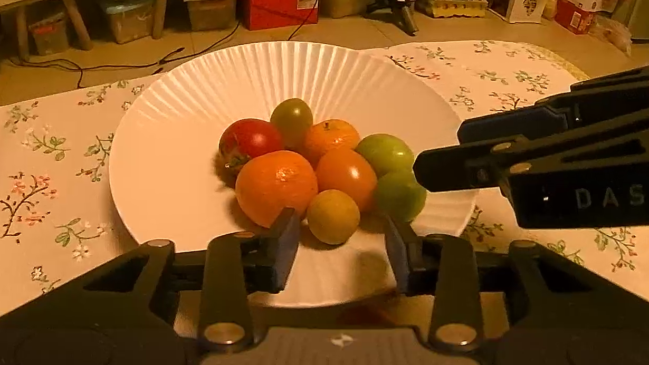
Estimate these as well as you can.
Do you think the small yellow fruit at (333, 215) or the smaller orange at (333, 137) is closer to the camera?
the small yellow fruit

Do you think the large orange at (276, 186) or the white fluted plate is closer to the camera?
the large orange

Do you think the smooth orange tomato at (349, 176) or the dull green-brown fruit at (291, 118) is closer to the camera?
the smooth orange tomato

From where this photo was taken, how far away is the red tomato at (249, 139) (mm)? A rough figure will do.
217 mm

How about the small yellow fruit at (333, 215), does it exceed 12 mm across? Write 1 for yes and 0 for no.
1

